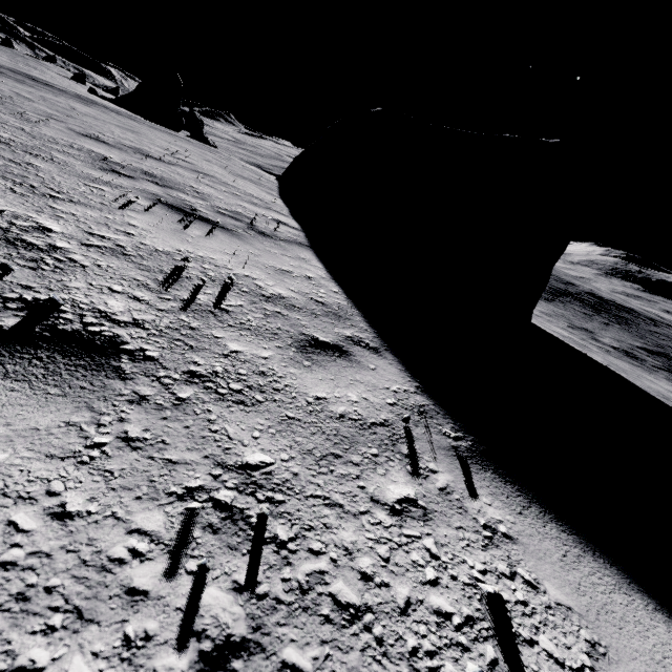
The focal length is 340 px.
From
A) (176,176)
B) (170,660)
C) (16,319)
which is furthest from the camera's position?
(176,176)

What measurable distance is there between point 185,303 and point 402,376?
4.69ft

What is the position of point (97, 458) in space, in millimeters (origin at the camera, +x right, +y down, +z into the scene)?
(-680, 348, 957)

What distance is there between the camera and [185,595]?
75cm

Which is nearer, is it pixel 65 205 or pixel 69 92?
pixel 65 205

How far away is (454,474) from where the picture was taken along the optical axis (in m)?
1.54

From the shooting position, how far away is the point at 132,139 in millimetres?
7949

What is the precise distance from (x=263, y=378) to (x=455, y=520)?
1.00m

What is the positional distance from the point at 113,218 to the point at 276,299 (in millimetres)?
1566

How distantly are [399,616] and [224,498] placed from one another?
58cm

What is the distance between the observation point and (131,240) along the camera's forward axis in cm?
249

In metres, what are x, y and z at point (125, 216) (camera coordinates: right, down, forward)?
(-1.85, -1.05, 2.96)

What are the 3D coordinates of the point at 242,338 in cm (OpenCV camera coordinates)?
(-52, 1, 186)

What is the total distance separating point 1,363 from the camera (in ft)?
3.64

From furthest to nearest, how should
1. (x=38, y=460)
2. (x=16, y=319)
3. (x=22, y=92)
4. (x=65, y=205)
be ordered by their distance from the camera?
(x=22, y=92) > (x=65, y=205) > (x=16, y=319) > (x=38, y=460)

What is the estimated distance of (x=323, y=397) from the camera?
5.49ft

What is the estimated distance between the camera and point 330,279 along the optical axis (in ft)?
12.2

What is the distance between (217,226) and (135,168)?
222 cm

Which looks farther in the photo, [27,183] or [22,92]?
[22,92]

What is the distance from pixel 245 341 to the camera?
1844 mm

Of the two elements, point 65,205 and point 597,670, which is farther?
point 65,205

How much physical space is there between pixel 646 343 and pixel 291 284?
54.3 meters

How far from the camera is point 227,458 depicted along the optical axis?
3.72 feet
